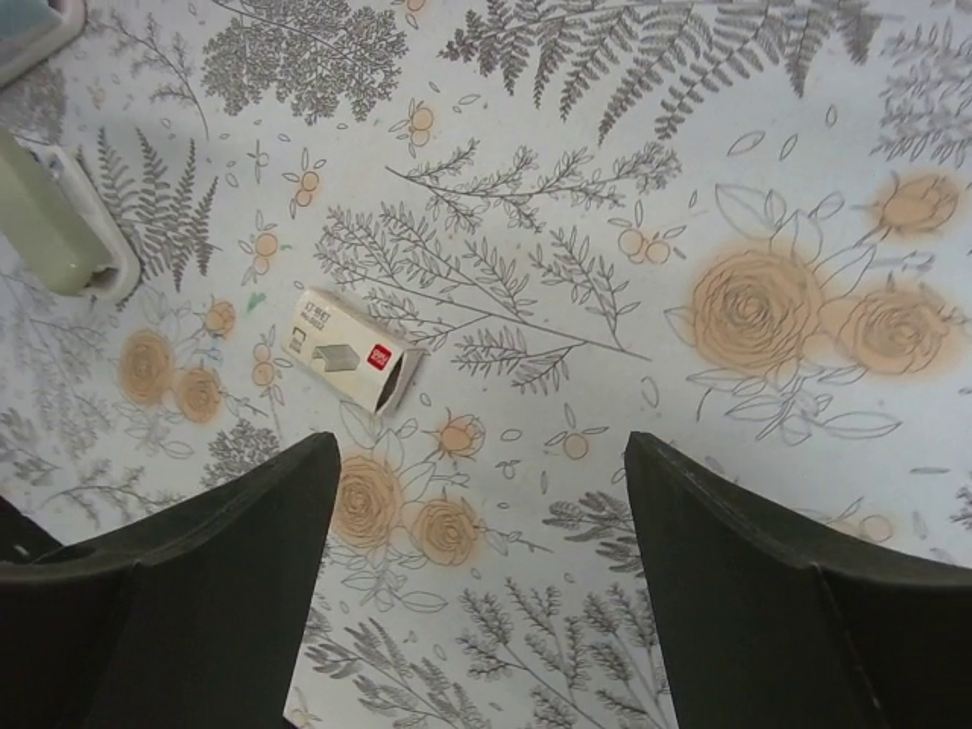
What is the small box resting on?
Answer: A surface with a floral and leaf pattern.
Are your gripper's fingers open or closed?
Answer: My gripper's fingers are open, with a wide gap between them.
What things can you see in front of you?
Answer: I can see a small cardboard box, a pale green and white object at the left edge, part of a pale blue-green and white object in the top left corner, and a surface patterned with flowers and leaves, along with my dark gripper fingers.
How far left or right should I steer the arm to line up with the box at (351, 351)? (in inches) Format: JSON Positive means left.
Answer: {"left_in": 2.1}
